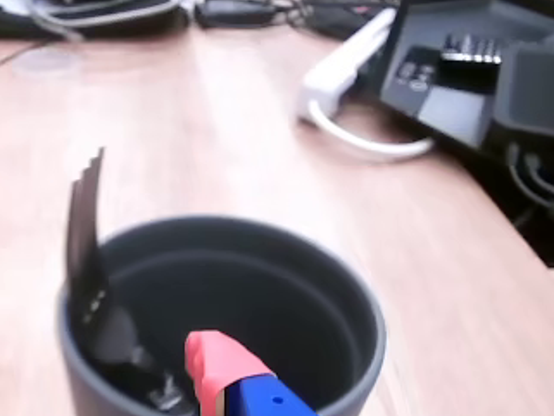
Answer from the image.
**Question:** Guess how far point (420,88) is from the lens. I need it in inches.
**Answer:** 27.5

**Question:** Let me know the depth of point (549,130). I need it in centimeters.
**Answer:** 57.8

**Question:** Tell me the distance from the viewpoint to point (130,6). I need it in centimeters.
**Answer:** 80.7

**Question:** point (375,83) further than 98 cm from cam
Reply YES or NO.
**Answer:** NO.

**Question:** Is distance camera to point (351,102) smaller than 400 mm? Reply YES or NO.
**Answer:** NO.

